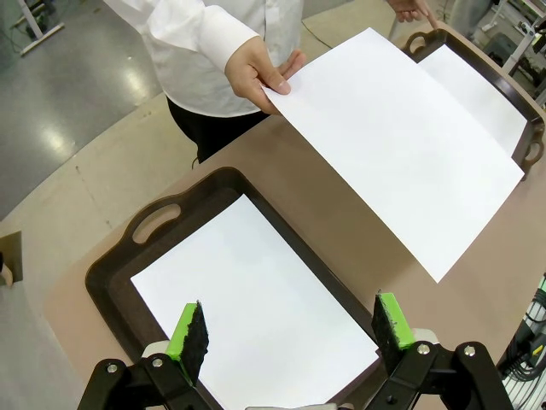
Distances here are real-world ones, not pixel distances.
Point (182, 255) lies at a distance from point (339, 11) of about 234.7cm.
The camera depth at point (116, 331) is 35.8cm.
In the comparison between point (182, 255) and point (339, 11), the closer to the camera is point (182, 255).
